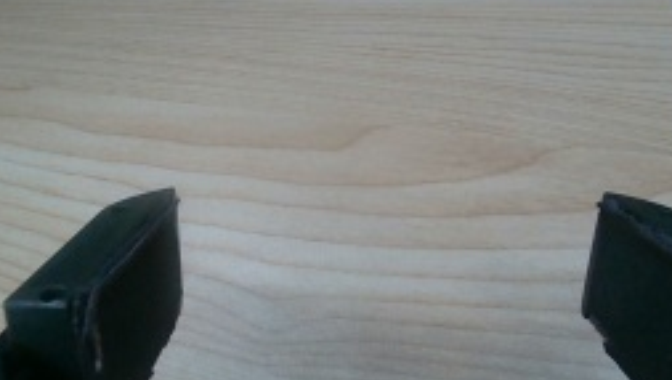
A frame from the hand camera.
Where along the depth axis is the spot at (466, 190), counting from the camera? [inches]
6.3
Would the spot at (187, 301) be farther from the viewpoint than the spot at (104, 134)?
no
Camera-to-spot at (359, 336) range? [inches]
5.3
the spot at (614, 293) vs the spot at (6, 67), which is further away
spot at (6, 67)
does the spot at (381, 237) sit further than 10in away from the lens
no
